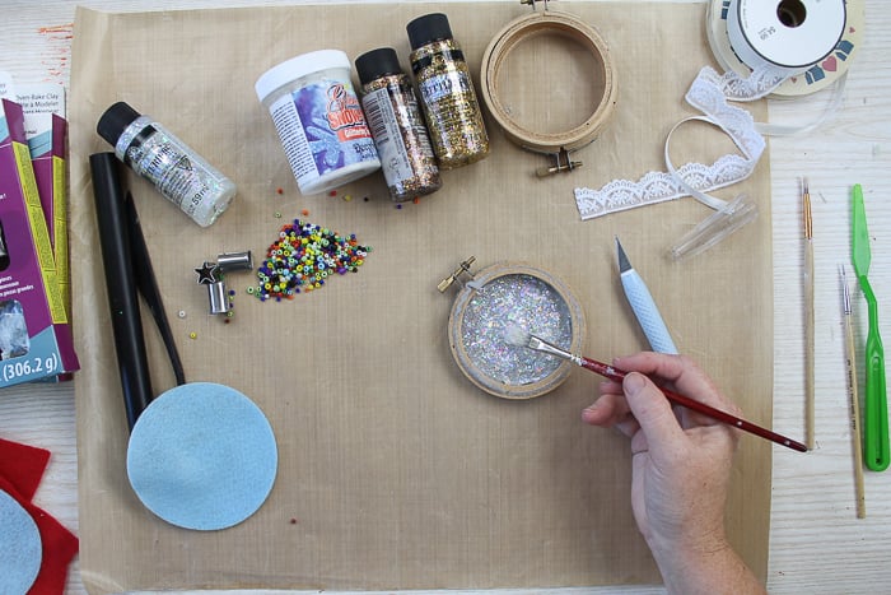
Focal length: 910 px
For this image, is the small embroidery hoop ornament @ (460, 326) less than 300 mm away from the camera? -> no
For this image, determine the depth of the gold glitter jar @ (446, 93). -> 582 mm
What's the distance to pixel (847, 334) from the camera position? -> 634 mm
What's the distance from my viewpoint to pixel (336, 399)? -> 632 mm
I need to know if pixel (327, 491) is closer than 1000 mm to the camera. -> yes
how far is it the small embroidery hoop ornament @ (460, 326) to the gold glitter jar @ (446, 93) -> 154 mm
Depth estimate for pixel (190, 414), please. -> 621 mm
